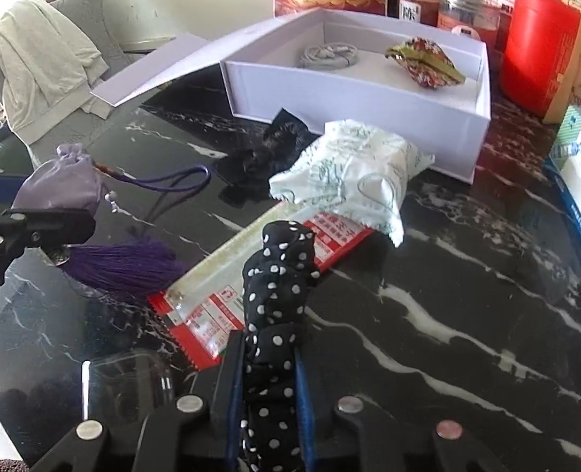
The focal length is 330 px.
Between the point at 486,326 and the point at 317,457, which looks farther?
the point at 486,326

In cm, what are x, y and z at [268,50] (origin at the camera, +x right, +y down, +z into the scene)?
(-2.0, -20.1, 31.5)

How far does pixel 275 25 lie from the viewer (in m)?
0.330

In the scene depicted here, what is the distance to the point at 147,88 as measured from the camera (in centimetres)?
34.9

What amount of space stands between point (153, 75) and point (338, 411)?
51.3 cm

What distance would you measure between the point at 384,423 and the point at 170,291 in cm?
14.7

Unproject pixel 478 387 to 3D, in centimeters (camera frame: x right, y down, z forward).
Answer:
(10.4, 8.0, 14.4)

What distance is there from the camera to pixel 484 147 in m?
0.264

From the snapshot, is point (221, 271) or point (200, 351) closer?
point (200, 351)

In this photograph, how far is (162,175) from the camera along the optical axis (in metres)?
0.261

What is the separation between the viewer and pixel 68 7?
63.1 centimetres

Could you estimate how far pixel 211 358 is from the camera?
0.158 metres

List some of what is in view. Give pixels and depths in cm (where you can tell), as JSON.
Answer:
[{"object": "coiled cable", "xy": [325, 56]}, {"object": "patterned pack", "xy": [349, 178], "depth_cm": 17.9}, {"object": "desk", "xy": [483, 312], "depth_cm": 17.0}, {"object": "open box", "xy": [354, 98], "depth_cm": 23.4}, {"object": "wrapped packet", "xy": [424, 63], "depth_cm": 29.2}, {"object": "dotted scrunchie", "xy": [277, 312], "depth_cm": 10.9}]

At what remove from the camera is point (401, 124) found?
23.0 cm

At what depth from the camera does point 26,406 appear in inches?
5.54

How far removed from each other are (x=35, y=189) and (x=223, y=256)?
0.120m

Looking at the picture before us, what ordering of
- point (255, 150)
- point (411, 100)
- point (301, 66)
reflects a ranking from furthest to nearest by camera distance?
point (301, 66)
point (255, 150)
point (411, 100)

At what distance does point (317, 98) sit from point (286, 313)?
7.79 inches
